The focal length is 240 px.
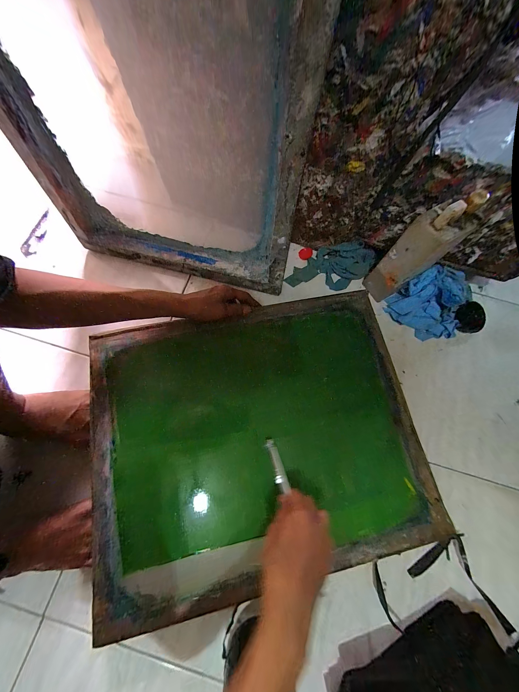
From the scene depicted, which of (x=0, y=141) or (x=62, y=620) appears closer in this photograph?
(x=62, y=620)

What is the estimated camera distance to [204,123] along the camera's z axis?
391 millimetres

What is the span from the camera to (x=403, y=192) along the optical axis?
0.414 m

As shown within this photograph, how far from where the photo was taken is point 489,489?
0.441 meters

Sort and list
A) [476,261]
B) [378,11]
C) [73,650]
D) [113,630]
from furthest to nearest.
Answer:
[476,261] → [73,650] → [113,630] → [378,11]

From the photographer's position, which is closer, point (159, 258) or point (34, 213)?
point (159, 258)

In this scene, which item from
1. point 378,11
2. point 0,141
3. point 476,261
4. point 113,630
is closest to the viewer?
point 378,11

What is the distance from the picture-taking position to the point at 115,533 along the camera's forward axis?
35.1cm

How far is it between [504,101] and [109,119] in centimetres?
77.0

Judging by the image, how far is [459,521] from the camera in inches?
16.58

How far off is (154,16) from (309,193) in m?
0.286

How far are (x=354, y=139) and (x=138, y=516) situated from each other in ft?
2.102

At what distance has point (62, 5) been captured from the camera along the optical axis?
358 mm

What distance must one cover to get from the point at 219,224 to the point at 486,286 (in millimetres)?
659

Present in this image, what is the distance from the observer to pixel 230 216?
1.832 feet

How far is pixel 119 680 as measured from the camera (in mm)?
352

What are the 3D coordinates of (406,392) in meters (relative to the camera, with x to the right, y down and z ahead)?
(0.301, 0.096, 0.484)

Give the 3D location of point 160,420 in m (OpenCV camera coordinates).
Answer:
(-0.180, 0.136, 0.429)

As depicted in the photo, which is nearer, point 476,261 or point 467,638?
point 467,638

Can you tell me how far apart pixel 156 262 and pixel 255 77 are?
35.5 centimetres

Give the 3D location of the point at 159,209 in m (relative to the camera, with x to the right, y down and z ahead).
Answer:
(-0.256, -0.349, 0.603)

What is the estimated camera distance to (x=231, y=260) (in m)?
0.508

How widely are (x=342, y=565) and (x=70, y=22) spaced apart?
957mm
